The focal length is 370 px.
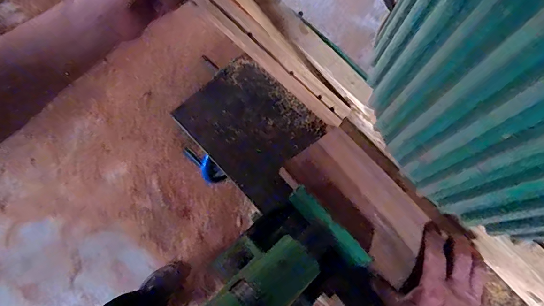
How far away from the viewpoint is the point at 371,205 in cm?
47.0

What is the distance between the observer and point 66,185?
56.06 inches

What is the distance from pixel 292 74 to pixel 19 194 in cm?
139.4

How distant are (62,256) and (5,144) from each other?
475 millimetres

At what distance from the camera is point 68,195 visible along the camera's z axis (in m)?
1.422

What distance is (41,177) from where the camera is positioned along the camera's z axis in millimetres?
1434

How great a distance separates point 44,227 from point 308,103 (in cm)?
131.1

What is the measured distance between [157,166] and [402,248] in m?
1.139

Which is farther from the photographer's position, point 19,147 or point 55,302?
point 19,147

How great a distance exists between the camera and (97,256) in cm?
133.0

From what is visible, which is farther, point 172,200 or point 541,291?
point 172,200

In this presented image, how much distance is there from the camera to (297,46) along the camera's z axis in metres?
0.512

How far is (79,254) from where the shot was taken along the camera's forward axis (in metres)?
1.340

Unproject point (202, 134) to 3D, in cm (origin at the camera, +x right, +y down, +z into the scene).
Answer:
(-10.3, -2.7, 54.4)

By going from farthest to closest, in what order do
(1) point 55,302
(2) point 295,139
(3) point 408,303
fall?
(1) point 55,302
(2) point 295,139
(3) point 408,303

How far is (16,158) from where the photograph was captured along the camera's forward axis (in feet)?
4.646

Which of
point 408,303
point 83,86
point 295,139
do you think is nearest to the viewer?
point 408,303

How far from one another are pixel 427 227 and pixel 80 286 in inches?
49.03

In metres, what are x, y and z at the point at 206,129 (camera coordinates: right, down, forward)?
(-0.097, -0.035, 0.546)

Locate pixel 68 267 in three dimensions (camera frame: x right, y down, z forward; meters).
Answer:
(-0.732, 0.412, 1.319)

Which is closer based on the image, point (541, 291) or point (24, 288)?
point (541, 291)

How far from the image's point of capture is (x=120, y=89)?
1423 mm

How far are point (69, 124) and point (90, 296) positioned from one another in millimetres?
650
